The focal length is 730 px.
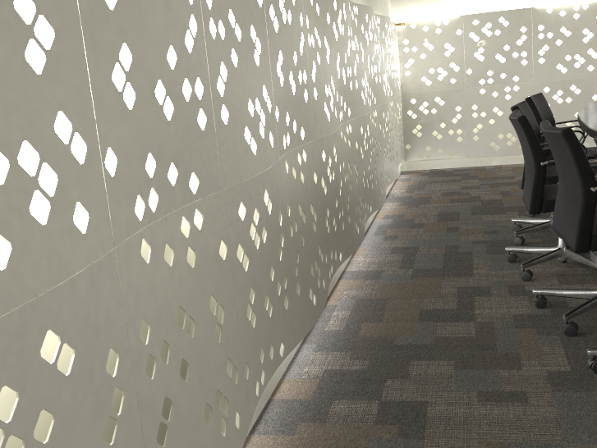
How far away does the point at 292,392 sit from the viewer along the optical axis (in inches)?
94.6

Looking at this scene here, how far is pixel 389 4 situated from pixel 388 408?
5.34 m

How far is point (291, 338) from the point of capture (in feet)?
8.11

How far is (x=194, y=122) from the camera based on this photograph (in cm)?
168

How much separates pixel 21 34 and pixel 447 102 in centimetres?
615

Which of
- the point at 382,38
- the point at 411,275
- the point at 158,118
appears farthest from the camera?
the point at 382,38

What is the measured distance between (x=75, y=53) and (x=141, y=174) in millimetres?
306

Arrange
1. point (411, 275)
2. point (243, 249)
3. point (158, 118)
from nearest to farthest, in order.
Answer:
point (158, 118) → point (243, 249) → point (411, 275)

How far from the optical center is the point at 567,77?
259 inches

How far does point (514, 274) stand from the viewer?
11.4ft

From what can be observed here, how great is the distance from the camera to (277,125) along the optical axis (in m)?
2.40

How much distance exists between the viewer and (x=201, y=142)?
1.73 m

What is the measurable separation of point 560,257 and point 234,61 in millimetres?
2054

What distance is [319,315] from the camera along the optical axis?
9.17ft

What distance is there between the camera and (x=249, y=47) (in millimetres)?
2129

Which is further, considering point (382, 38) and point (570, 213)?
point (382, 38)

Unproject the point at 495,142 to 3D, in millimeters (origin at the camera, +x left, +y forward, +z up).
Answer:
(-1836, 6838, 760)

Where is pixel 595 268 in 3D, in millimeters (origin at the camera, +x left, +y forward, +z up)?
(-1402, 3458, -212)

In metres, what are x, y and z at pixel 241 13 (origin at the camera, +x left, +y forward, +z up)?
(0.16, 2.09, 0.60)

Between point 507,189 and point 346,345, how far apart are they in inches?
131

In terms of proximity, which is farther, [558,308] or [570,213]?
[558,308]

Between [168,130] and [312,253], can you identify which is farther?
[312,253]

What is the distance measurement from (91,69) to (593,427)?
1.63 m
